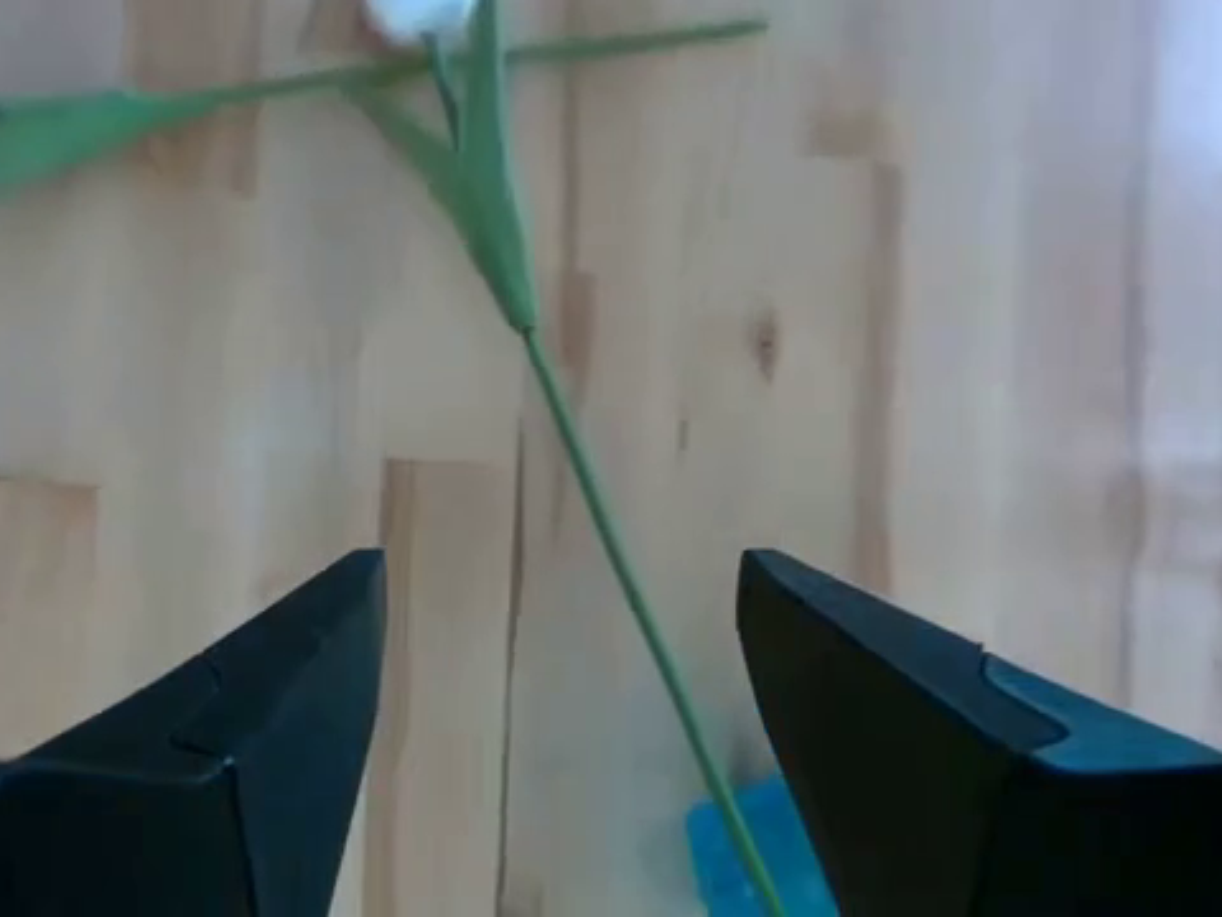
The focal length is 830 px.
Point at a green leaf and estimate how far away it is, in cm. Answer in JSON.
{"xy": [26, 149], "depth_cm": 25.2}
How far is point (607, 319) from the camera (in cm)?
27.5
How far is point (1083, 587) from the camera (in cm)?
29.9
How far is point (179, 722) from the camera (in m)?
0.062
